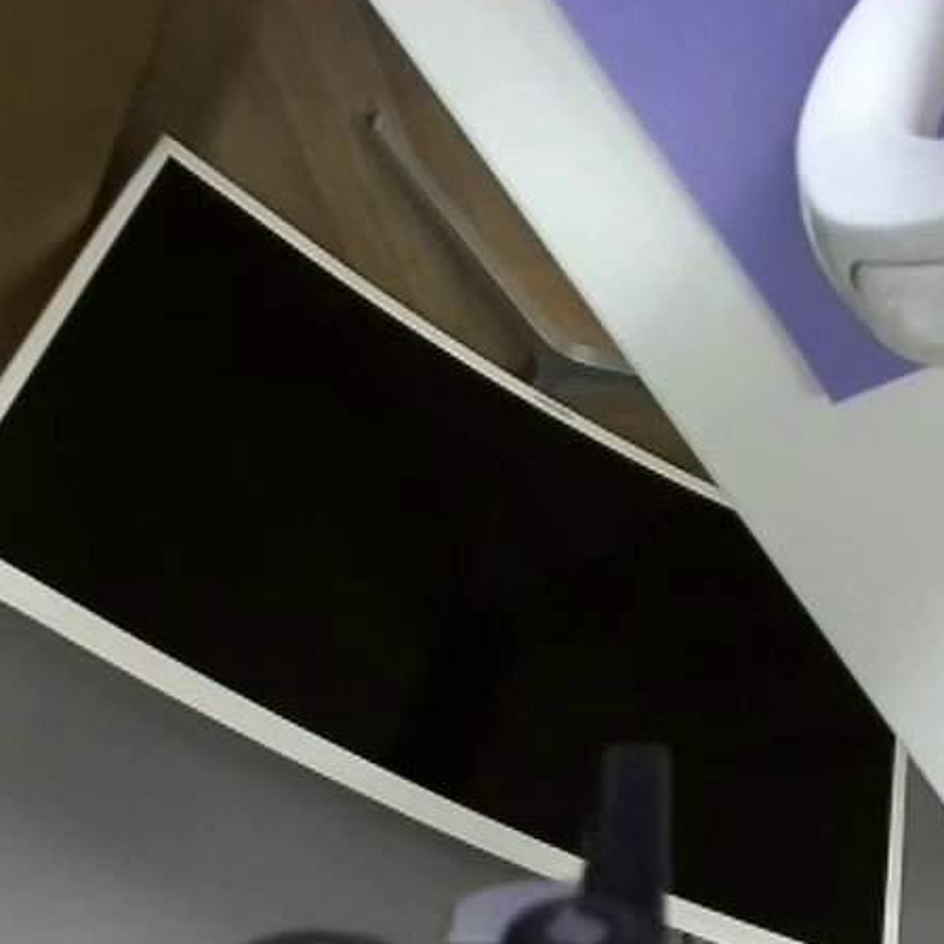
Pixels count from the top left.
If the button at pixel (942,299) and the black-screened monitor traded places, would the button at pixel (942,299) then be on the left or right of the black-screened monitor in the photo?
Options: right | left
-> left
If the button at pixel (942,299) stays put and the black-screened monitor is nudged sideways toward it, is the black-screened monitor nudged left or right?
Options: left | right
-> right
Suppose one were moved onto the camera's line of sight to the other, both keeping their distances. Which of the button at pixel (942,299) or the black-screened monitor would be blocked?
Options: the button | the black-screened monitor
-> the black-screened monitor
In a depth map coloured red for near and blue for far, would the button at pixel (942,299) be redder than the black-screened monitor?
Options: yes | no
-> yes
